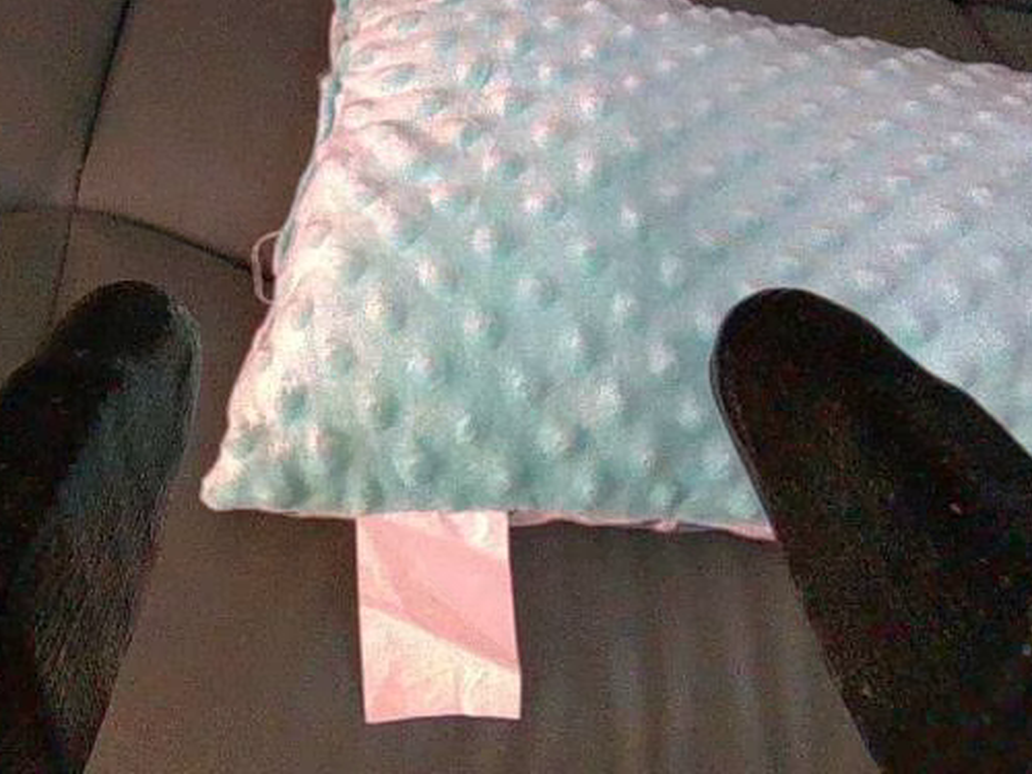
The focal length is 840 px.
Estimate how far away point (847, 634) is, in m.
0.076
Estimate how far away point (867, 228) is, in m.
0.274
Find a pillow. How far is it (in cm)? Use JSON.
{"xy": [628, 259], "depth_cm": 24.8}
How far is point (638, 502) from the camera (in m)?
0.250
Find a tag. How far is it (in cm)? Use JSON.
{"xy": [440, 622], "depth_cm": 24.0}
